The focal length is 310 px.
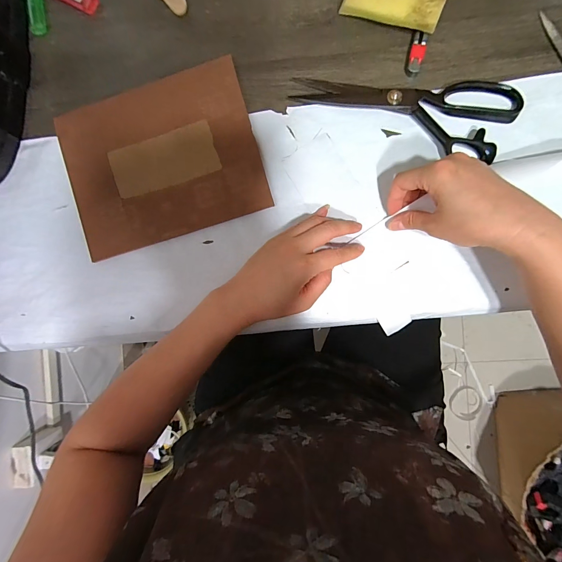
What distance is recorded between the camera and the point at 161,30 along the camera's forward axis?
0.375 metres

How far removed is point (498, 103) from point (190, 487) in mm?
483

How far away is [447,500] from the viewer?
22.2cm

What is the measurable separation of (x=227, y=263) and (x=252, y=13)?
0.978ft

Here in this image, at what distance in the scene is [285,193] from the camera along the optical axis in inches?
14.32

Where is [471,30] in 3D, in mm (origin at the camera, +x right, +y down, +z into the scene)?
(215, -283, 350)

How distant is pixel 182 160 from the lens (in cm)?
36.8

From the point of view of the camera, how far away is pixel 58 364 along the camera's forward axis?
0.750 meters

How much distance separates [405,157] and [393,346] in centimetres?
27.1

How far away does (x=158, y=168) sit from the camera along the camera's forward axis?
0.367m

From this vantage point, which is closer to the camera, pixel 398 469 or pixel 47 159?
pixel 398 469

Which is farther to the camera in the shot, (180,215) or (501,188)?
(180,215)

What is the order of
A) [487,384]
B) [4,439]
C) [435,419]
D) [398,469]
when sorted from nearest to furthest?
[398,469]
[435,419]
[4,439]
[487,384]

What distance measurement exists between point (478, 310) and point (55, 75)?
0.586 metres

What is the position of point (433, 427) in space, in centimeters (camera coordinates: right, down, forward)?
(22.7, 21.9, 46.2)

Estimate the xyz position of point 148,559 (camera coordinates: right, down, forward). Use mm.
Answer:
(-85, 179, 199)

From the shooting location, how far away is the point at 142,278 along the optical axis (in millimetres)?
383

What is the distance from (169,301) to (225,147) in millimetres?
198

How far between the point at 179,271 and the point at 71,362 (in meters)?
0.579

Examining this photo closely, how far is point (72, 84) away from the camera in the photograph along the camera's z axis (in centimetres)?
38.4

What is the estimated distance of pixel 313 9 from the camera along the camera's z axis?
0.361m

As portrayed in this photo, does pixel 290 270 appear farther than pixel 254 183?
No

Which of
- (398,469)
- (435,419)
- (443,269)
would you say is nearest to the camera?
(398,469)
